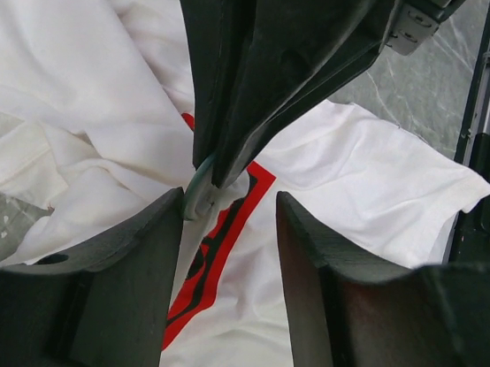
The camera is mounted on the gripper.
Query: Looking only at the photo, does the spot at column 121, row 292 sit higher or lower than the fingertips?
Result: lower
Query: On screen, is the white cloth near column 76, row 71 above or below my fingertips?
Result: above
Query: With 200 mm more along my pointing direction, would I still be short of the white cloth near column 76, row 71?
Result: no
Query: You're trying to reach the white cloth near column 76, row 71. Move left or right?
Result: left
